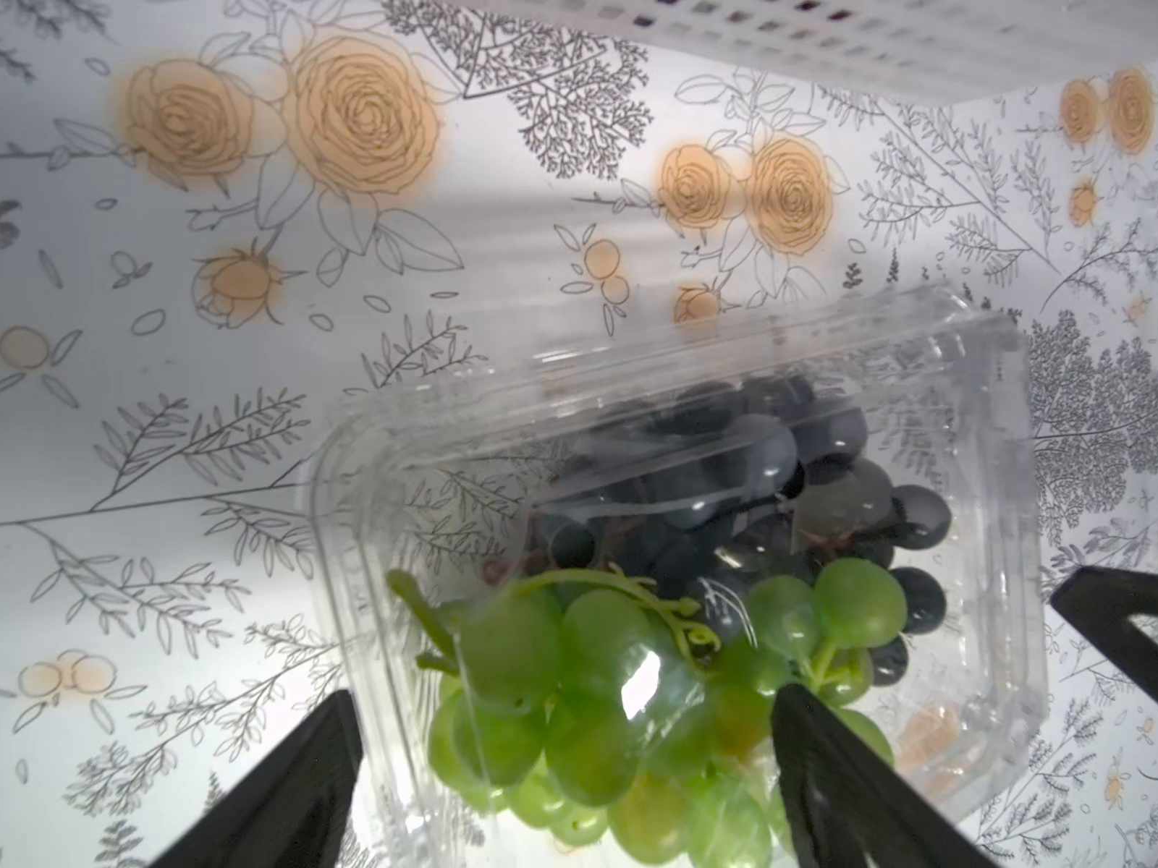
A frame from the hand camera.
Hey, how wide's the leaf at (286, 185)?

15 millimetres

